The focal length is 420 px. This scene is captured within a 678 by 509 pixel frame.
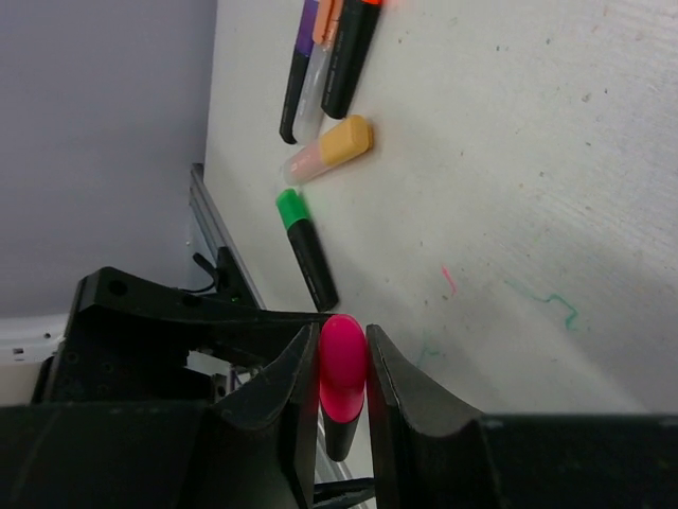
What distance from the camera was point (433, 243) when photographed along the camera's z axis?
22.3 cm

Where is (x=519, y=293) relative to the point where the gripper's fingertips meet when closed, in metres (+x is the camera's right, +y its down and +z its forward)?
(0.076, -0.004, 0.031)

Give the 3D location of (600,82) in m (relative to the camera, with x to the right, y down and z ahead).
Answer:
(0.089, -0.063, 0.145)

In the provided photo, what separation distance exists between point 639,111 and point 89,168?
65.7 cm

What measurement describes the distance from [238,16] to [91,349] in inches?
15.81

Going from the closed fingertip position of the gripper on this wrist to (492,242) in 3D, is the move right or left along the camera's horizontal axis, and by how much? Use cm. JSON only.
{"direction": "right", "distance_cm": 6.8}

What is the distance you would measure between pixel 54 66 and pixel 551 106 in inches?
22.80

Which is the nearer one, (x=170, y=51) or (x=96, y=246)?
(x=170, y=51)

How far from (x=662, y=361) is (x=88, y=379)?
0.216 m

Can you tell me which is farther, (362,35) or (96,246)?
(96,246)

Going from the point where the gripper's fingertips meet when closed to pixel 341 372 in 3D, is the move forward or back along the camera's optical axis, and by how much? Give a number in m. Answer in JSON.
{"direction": "back", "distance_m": 0.020}

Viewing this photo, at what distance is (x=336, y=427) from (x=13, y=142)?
0.607m

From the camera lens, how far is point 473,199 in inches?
7.78

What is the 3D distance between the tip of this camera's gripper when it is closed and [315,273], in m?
0.172

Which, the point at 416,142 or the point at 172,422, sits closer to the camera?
the point at 172,422

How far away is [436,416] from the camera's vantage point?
7.0 cm

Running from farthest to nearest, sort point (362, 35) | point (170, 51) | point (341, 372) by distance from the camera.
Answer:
point (170, 51) > point (362, 35) > point (341, 372)

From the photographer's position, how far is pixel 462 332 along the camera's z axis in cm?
21.1

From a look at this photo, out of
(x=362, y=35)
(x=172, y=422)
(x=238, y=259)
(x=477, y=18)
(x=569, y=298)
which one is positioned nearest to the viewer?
(x=172, y=422)

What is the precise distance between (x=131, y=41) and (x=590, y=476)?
2.108ft

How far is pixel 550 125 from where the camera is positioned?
0.531 ft

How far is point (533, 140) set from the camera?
0.552 feet

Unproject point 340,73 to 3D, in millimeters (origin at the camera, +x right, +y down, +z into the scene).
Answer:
(-4, -119, 263)

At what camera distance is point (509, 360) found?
18.8 cm

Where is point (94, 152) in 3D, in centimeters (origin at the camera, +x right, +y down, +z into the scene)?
(-35.6, -15.3, 58.1)

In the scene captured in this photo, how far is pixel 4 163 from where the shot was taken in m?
0.537

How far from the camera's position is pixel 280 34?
1.187 ft
